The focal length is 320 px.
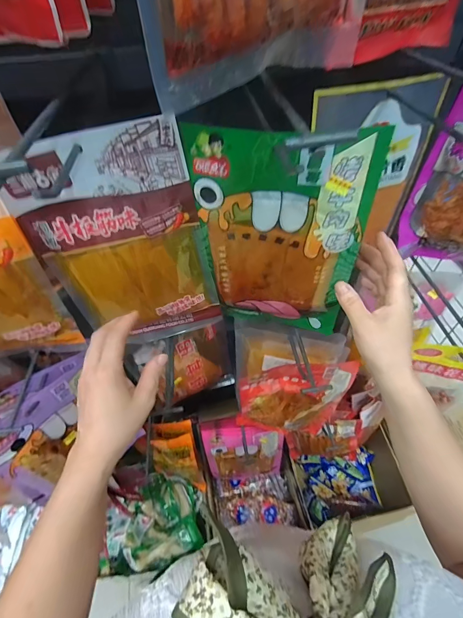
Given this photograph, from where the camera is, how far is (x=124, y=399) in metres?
0.293

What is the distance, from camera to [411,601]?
0.194 meters

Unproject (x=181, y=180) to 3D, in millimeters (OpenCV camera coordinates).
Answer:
(-48, -123, 302)

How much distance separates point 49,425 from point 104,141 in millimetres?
396

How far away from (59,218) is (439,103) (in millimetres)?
446

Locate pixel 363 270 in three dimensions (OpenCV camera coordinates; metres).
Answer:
(0.156, -0.045, 0.373)

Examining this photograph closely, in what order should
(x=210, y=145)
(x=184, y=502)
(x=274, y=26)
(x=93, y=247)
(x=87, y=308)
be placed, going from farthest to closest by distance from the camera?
1. (x=184, y=502)
2. (x=87, y=308)
3. (x=93, y=247)
4. (x=210, y=145)
5. (x=274, y=26)

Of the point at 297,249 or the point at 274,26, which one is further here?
the point at 297,249

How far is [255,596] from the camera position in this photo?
0.159 meters

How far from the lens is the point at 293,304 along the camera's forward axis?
0.413 m

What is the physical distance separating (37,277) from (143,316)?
0.126 metres

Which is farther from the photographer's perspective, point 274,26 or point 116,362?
point 116,362

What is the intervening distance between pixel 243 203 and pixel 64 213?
175 millimetres

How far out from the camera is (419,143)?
399 mm

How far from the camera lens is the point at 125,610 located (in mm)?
210

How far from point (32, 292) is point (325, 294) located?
0.339 meters

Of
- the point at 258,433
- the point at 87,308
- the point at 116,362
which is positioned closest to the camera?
the point at 116,362

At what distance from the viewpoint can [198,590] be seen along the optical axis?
0.596ft

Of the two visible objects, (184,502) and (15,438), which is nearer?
(15,438)

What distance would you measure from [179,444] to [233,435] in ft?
0.399

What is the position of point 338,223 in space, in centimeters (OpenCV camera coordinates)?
(10.3, -8.2, 30.4)

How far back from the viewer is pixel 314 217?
30.3 centimetres

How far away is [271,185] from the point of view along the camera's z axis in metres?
0.285
